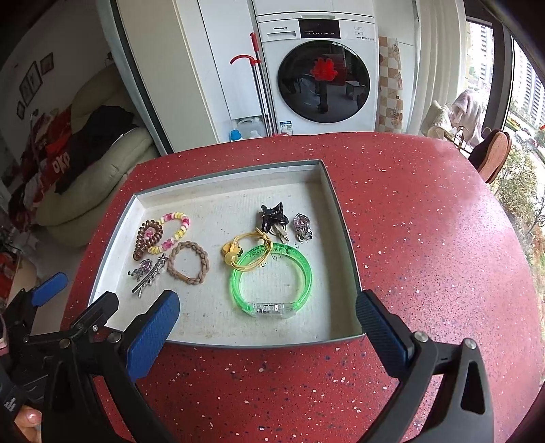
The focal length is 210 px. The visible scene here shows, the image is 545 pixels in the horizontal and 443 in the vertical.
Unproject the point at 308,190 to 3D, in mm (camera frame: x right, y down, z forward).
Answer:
(54, -54, 263)

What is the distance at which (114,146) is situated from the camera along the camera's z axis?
0.742 metres

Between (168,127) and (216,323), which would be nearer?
(216,323)

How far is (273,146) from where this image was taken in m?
0.354

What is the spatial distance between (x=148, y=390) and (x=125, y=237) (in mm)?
212

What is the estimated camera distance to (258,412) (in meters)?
0.126

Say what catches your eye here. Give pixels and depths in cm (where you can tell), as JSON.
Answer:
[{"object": "yellow hair tie", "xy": [247, 253]}, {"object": "braided tan band", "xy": [188, 262]}, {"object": "shallow grey tray", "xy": [238, 341], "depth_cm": 16.7}, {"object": "chair", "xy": [492, 156]}, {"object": "silver hair clip", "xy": [151, 277], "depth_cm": 21.7}, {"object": "pink-and-yellow bead bracelet", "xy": [184, 220]}]

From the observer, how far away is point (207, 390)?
14.3cm

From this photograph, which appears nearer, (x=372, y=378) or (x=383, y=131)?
(x=372, y=378)

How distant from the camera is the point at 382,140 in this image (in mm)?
320

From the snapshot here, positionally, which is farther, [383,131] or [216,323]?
[383,131]

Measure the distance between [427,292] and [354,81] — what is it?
1114mm

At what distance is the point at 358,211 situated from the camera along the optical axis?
234 mm

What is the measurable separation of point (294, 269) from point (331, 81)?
3.554 feet

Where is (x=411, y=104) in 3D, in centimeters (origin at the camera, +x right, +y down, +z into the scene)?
(92.0, -81.7, 90.3)

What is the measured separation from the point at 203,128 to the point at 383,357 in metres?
1.012

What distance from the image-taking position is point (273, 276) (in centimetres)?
19.9

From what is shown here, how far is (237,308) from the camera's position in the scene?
18.5cm
